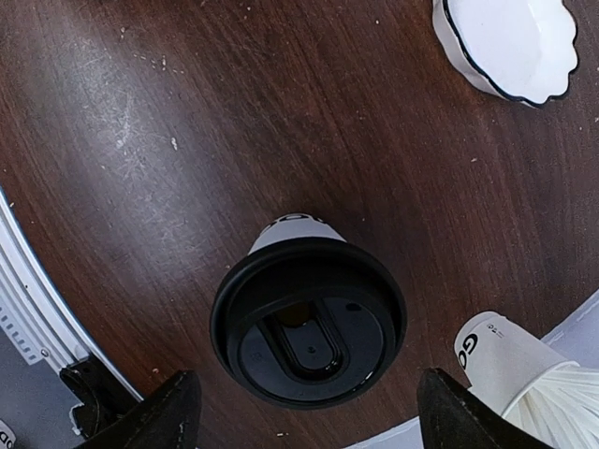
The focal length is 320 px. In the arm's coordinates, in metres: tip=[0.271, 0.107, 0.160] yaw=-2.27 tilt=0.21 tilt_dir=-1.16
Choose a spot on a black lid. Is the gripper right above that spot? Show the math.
Black lid: pixel (309, 320)
Where the gripper would land: (301, 340)
Offset right in the image: about 0.003 m
Offset up in the image: about 0.009 m
Image right, in the arm's axes = (cos(yaw), sin(yaw)) = (cos(-2.27), sin(-2.27)) = (-0.644, -0.765)
Image up, in the arm's axes = (-sin(yaw), cos(yaw)) = (0.765, -0.644)
Move = offset right * image right + offset up * image up = 0.003 * (-0.644, -0.765) + 0.009 * (0.765, -0.644) = (0.005, -0.008) m
New position = tip + move = (0.271, 0.107) + (0.005, -0.008) = (0.276, 0.099) m
Length of the move = sqrt(0.005^2 + (-0.008)^2) = 0.009 m
Lined up (within 0.02 m)? 0.009 < 0.02, so yes
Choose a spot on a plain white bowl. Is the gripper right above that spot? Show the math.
Plain white bowl: pixel (510, 47)
Where the gripper would land: (301, 340)
Offset right in the image: about 0.186 m
Offset up in the image: about 0.168 m
Image right, in the arm's axes = (cos(yaw), sin(yaw)) = (cos(-2.27), sin(-2.27)) = (-0.644, -0.765)
Image up, in the arm's axes = (-sin(yaw), cos(yaw)) = (0.765, -0.644)
Move = offset right * image right + offset up * image up = 0.186 * (-0.644, -0.765) + 0.168 * (0.765, -0.644) = (0.009, -0.250) m
New position = tip + move = (0.271, 0.107) + (0.009, -0.250) = (0.280, -0.143) m
Length of the move = sqrt(0.009^2 + (-0.250)^2) = 0.250 m
Lined up (within 0.02 m)? 0.250 >= 0.02, so no
